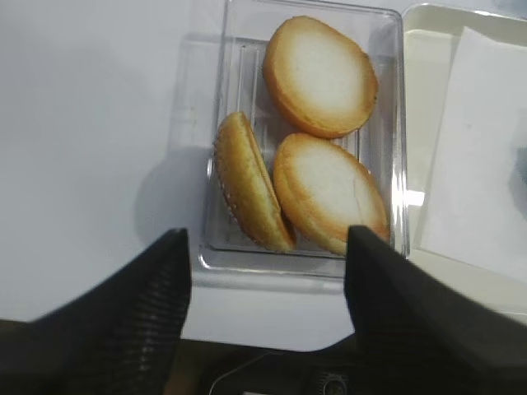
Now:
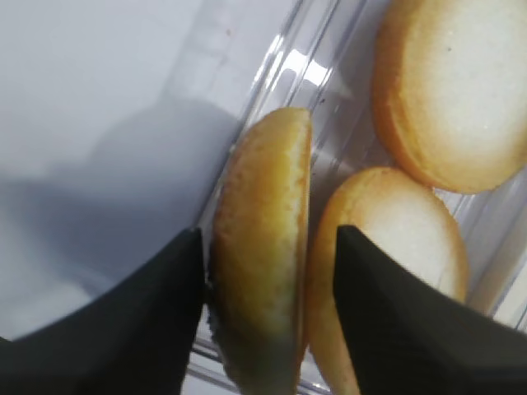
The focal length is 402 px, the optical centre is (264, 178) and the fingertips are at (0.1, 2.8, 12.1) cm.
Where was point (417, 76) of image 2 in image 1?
[287, 82]
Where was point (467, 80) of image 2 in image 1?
[314, 79]
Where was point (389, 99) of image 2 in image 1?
[279, 97]
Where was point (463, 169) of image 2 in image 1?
[335, 120]
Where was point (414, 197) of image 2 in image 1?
[318, 142]
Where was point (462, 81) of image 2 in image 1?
[312, 80]
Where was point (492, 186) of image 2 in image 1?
[358, 126]
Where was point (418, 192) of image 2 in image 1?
[320, 141]
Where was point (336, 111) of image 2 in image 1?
[266, 127]
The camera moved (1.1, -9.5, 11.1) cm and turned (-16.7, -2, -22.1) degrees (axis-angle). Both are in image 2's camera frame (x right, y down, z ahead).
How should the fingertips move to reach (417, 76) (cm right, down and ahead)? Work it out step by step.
In image 1: (287, 82)
Lens distortion: small
With the camera's turn undone = (287, 82) rotated by (16.7, 2, 22.1) degrees = (367, -31)
Parallax in y = -31 − 76 = -107 px
Pixels from centre = -31 − 178 = -209 px
Depth = (focal length × move down − pixels from centre × move ahead) ÷ parallax = (402 × (-9.5) − (-209) × 11.1) ÷ (-107) = (-3819 − (-2319.9)) ÷ (-107) = -1499.1 ÷ (-107) = 14.0 cm
Right of the camera = (x − centre x) × depth ÷ focal length = (417 − 264) × 14.0 ÷ 402 = 5.3 cm
Down from the camera = (y − centre y) × depth ÷ focal length = (76 − 178) × 14.0 ÷ 402 = -3.6 cm
Offset = (right, down, depth) − fingertips = (5.3, -3.6, 14.0) − (0.1, 2.8, 12.1) = (5.2, -6.4, 1.9) cm
Would closing now pinch that exact spot? no
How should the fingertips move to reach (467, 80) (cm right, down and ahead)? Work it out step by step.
In image 1: (314, 79)
Lens distortion: small
With the camera's turn undone = (314, 79) rotated by (16.7, 2, 22.1) degrees = (397, -23)
Parallax in y = -23 − 80 = -103 px
Pixels from centre = -23 − 178 = -201 px
Depth = (focal length × move down − pixels from centre × move ahead) ÷ parallax = (402 × (-9.5) − (-201) × 11.1) ÷ (-103) = (-3819 − (-2231.1)) ÷ (-103) = -1587.9 ÷ (-103) = 15.4 cm
Right of the camera = (x − centre x) × depth ÷ focal length = (467 − 264) × 15.4 ÷ 402 = 7.8 cm
Down from the camera = (y − centre y) × depth ÷ focal length = (80 − 178) × 15.4 ÷ 402 = -3.8 cm
Offset = (right, down, depth) − fingertips = (7.8, -3.8, 15.4) − (0.1, 2.8, 12.1) = (7.7, -6.6, 3.3) cm
Would closing now pinch that exact spot? no
